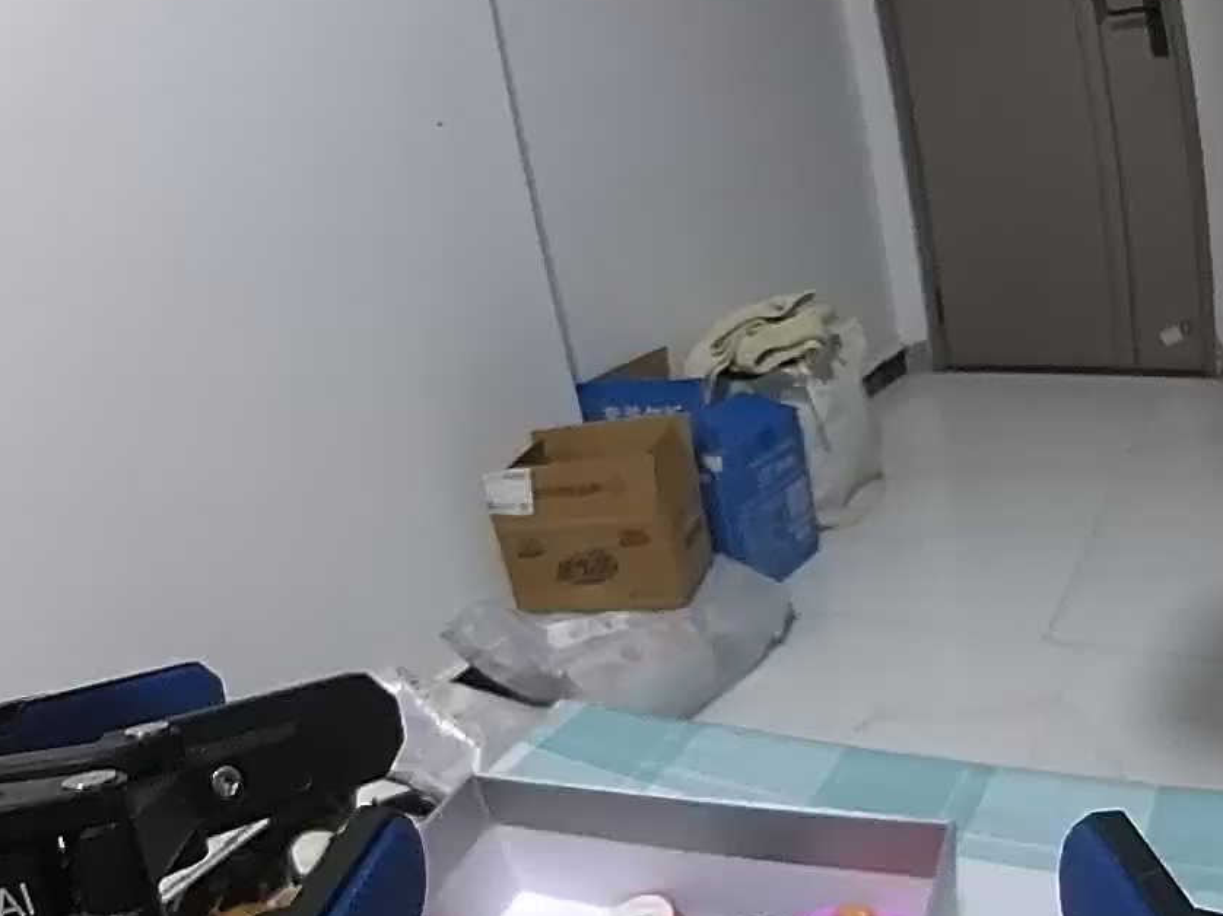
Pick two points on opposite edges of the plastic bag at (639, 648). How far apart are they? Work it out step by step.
Physical size ≈ 44.0 cm
Endpoints: (487, 676), (789, 622)
Size in the image = sqrt((789 - 487)^2 + (676 - 622)^2) = 307 px
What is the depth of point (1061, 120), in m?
2.100
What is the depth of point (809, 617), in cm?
140.5
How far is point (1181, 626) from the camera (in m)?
1.175
